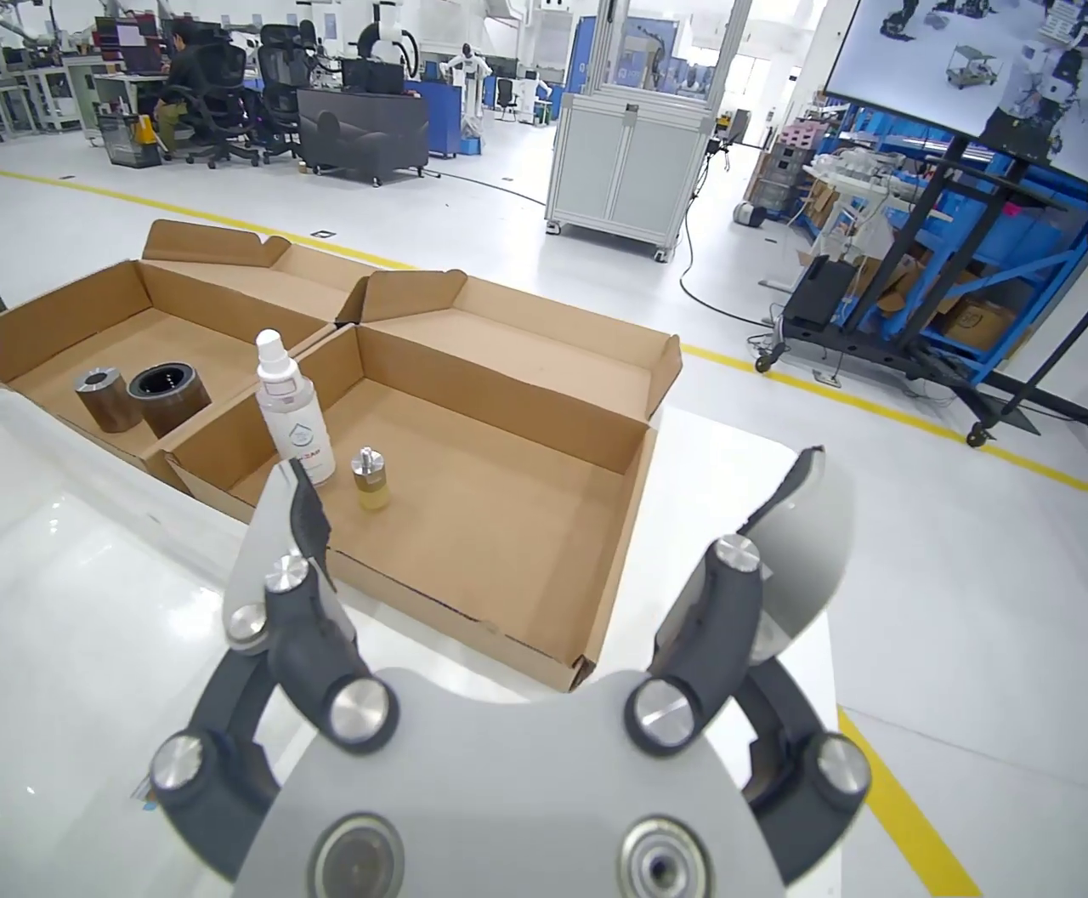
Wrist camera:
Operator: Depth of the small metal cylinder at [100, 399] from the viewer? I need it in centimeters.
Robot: 34.0 centimeters
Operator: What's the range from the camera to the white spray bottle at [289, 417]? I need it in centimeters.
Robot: 29.8 centimeters
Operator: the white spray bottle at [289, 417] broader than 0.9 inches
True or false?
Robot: true
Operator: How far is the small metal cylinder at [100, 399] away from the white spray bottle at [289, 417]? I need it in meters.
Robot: 0.209 meters
